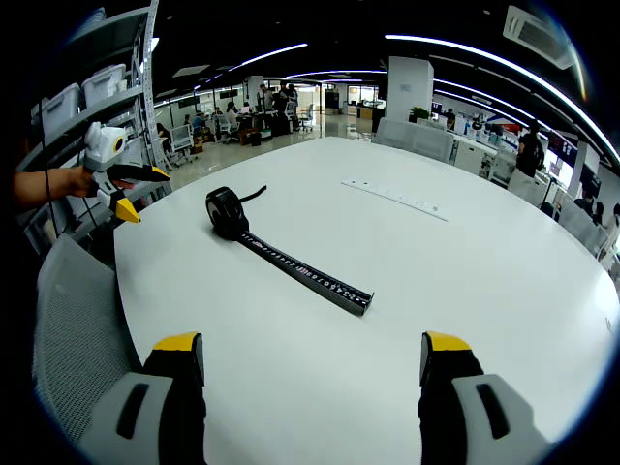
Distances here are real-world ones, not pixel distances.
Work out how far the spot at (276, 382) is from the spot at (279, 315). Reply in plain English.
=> They're about 0.09 m apart.
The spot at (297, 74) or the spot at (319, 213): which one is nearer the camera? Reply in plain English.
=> Should be the spot at (319, 213).
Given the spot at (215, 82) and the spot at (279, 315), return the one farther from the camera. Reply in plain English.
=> The spot at (215, 82) is the more distant one.
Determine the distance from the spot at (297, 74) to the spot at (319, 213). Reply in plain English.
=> Just about 7.04 m.
